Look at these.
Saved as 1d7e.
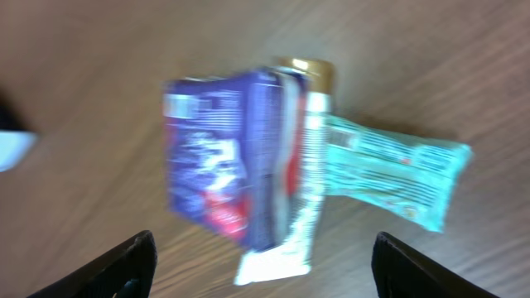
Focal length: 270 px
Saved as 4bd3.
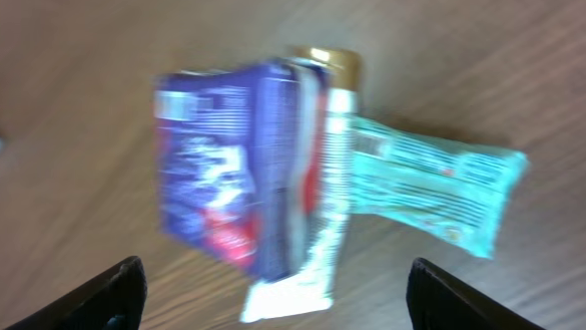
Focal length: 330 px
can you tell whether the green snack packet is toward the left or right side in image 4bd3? right
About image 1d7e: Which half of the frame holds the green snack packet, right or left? right
